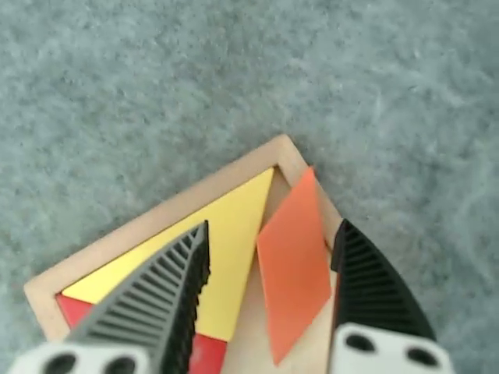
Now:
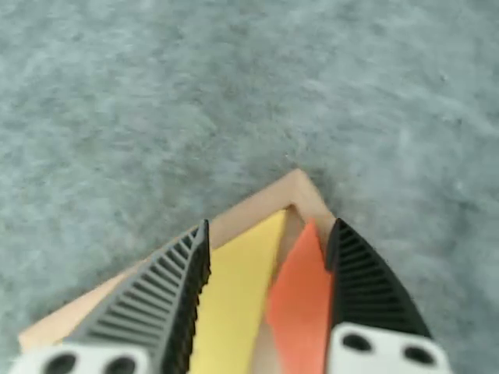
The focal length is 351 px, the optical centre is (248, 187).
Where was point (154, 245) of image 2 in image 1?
[151, 205]
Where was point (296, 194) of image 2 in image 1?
[281, 157]
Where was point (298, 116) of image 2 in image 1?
[283, 91]
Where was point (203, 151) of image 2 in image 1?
[197, 122]
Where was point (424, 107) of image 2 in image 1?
[397, 82]
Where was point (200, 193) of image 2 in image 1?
[195, 160]
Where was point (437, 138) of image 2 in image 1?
[409, 108]
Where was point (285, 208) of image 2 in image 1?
[271, 168]
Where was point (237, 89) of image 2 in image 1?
[229, 67]
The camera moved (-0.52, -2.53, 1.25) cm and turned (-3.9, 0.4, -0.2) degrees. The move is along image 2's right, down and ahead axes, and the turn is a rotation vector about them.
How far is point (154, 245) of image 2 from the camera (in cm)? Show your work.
Same point in image 1: (151, 205)
Lens distortion: small
Corrected for the turn = (151, 205) rotated by (3.9, -0.4, 0.2) degrees = (148, 181)
Parallax in y = 181 − 245 = -64 px
Pixels from centre = 181 − 187 = -6 px
Depth = (focal length × move down − pixels from centre × move ahead) / parallax = (351 × (-2.53) − (-6) × 1.25) / (-64) = (-888.03 − (-7.5)) / (-64) = -880.53 / (-64) = 13.8 cm
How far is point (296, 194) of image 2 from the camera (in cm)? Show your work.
Same point in image 1: (281, 157)
Lens distortion: small
Corrected for the turn = (281, 157) rotated by (3.9, -0.4, 0.2) degrees = (279, 133)
Parallax in y = 133 − 194 = -61 px
Pixels from centre = 133 − 187 = -54 px
Depth = (focal length × move down − pixels from centre × move ahead) / parallax = (351 × (-2.53) − (-54) × 1.25) / (-61) = (-888.03 − (-67.5)) / (-61) = -820.53 / (-61) = 13.5 cm
